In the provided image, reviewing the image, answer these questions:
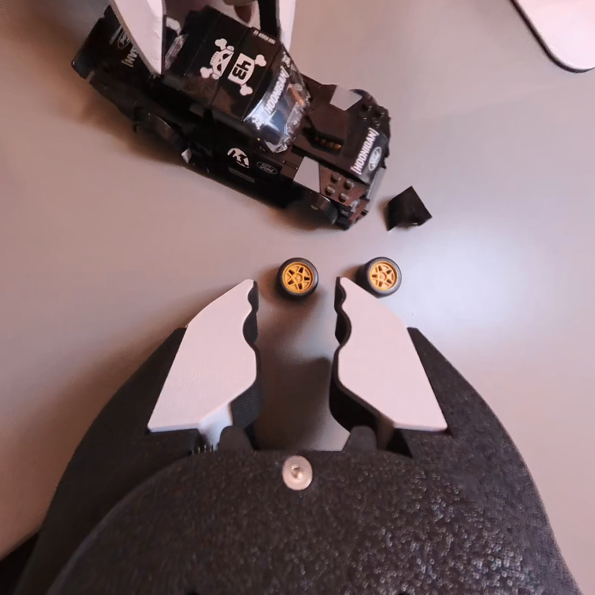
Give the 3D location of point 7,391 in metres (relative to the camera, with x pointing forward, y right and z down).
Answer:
(0.128, -0.148, 0.048)

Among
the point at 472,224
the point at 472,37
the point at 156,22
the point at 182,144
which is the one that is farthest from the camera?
the point at 472,37

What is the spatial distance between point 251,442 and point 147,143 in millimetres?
187

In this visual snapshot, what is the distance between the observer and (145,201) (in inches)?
5.85

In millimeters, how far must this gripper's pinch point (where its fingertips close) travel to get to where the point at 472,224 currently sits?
133

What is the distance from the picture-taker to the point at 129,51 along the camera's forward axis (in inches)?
5.00

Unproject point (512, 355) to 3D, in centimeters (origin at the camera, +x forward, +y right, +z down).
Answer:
(16.6, 14.3, 3.9)

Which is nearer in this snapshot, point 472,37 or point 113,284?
point 113,284

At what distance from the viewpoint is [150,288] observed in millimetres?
143

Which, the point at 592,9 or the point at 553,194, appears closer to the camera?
the point at 553,194

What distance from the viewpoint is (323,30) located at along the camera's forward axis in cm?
17.9

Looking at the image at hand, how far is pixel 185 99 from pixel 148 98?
22 millimetres

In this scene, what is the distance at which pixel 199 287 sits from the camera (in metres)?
0.147

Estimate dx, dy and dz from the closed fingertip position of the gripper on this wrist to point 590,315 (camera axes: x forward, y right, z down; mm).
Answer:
(33, 209, 21)

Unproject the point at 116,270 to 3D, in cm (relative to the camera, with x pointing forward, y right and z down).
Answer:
(14.2, -10.3, -1.5)

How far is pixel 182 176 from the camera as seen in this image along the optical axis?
0.503ft

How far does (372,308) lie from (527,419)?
0.152m

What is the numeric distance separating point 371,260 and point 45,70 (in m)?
0.227

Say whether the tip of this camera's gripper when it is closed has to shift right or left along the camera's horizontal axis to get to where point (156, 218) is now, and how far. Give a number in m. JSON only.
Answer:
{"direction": "left", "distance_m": 0.083}

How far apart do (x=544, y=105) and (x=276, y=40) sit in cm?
21.8

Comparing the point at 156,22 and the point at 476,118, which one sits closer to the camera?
the point at 156,22

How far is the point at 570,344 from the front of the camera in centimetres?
17.3

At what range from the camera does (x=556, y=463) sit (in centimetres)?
16.1

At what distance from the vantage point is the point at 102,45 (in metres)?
0.126

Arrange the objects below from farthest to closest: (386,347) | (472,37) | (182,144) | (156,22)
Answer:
(472,37) > (182,144) > (156,22) > (386,347)

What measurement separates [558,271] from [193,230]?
0.827 ft

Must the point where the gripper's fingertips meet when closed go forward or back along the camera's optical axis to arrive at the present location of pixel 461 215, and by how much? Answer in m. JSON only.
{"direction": "forward", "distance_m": 0.031}
